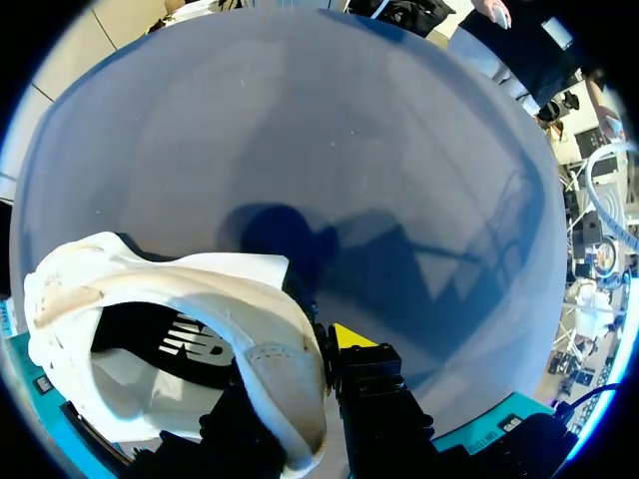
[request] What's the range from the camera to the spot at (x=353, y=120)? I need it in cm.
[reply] 16.3 cm
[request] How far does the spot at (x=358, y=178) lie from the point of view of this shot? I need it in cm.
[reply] 16.0 cm
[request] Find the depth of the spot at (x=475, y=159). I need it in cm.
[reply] 18.3 cm
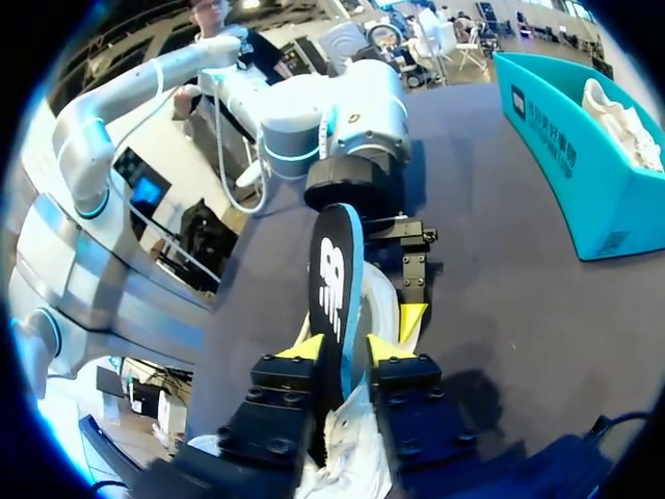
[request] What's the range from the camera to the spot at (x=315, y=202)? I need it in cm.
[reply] 17.9 cm
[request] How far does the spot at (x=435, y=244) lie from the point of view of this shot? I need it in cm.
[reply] 25.0 cm
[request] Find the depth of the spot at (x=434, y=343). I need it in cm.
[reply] 19.5 cm
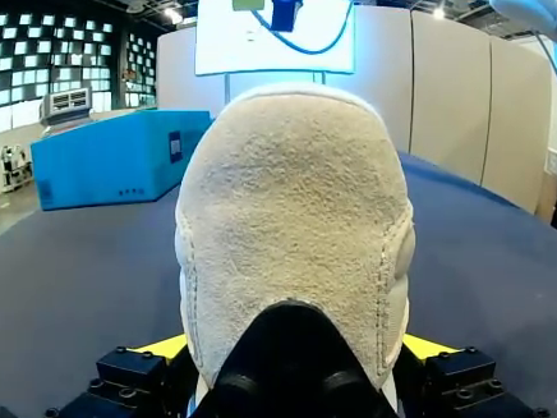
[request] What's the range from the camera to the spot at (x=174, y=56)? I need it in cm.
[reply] 225.7 cm
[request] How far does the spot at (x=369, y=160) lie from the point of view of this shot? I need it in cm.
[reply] 6.7 cm
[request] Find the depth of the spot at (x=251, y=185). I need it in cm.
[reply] 6.9 cm
